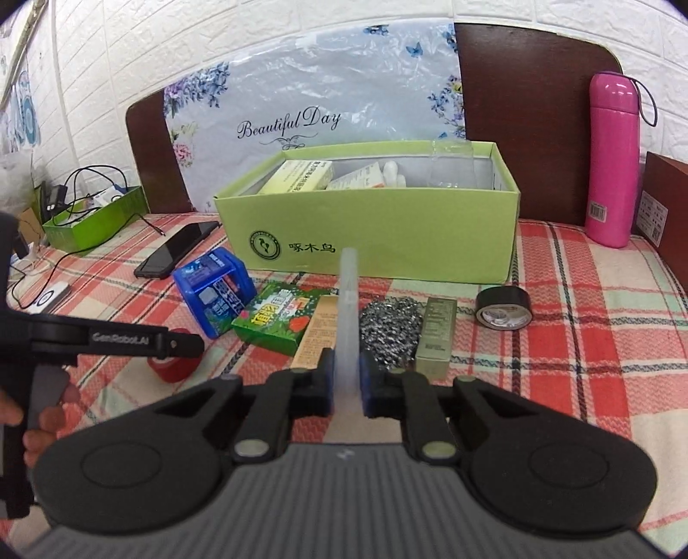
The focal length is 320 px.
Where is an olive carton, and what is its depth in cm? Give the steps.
Pixel: (436, 337)
Edges: (420, 335), (453, 342)
Size in pixels = √((453 - 420)² + (342 - 335)²) = 34 px
Physical size ≈ 2.2 cm
Distance from the camera = focal length × physical size / size in pixels = 320 × 2.2 / 34 = 20.7 cm
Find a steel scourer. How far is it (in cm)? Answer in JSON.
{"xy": [389, 320], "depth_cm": 20.8}
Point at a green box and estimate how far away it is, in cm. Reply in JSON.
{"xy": [387, 245], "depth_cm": 26.8}
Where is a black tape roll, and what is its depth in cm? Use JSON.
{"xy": [503, 307], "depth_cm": 21.3}
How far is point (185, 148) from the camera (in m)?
0.48
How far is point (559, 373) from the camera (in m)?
0.18
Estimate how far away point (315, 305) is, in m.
0.25
